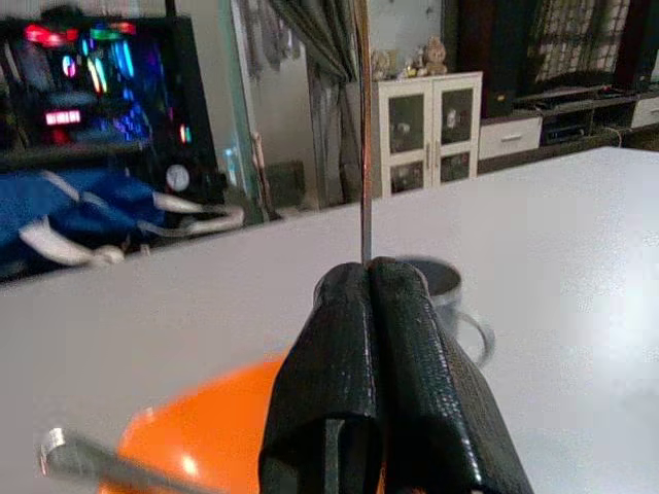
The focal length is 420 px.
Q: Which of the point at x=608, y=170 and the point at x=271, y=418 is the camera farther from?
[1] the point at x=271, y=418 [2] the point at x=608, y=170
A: 2
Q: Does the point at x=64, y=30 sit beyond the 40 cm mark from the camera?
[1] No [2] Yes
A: 2
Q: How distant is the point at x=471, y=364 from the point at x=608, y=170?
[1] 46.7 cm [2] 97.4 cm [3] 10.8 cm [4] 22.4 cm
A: 2
